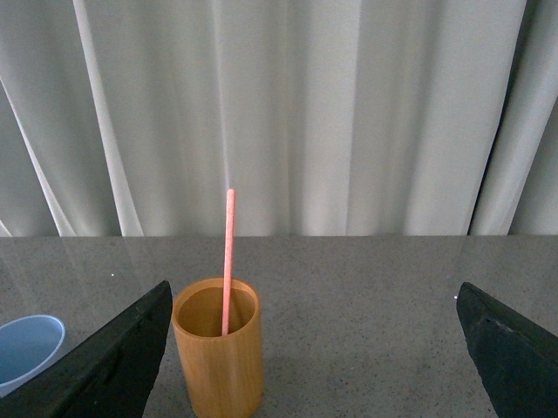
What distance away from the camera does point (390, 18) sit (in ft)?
1.562

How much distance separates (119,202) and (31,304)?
0.205 m

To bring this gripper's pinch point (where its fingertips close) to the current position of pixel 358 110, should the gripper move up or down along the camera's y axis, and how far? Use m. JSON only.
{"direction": "up", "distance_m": 0.180}

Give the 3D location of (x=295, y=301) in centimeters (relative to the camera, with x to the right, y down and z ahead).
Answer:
(2.2, 12.8, 50.1)

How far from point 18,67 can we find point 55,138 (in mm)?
109

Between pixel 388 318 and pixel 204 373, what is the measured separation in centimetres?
27.0

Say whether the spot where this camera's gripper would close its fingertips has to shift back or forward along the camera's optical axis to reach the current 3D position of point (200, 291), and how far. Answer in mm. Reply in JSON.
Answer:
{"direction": "forward", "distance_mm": 242}

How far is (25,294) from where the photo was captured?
20.65 inches

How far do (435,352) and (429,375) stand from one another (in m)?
0.037

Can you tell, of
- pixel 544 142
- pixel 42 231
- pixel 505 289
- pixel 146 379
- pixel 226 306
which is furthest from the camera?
pixel 42 231

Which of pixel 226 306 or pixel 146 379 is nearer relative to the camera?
pixel 146 379

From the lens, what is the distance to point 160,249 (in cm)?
61.7

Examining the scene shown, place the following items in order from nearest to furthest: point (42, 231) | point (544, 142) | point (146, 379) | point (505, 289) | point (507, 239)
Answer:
point (146, 379) → point (505, 289) → point (544, 142) → point (507, 239) → point (42, 231)

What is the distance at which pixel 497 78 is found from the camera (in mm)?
509

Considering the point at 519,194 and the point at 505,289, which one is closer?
the point at 505,289

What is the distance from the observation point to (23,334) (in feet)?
1.111

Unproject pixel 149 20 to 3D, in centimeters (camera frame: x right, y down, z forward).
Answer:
(-18.4, -27.3, 48.6)

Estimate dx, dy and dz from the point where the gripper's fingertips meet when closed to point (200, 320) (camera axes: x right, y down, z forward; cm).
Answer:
(-8.9, 8.7, 25.3)

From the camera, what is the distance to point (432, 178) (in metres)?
0.594

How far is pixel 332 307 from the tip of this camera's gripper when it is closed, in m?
0.408

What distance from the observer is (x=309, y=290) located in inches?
20.50

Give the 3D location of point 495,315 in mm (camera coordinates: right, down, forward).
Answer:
(52, 25, 83)

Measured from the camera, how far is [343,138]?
1.809ft

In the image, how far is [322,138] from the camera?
22.10 inches

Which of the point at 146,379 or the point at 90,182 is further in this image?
the point at 90,182

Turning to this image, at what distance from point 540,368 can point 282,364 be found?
14.64 inches

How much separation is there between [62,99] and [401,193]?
0.591 m
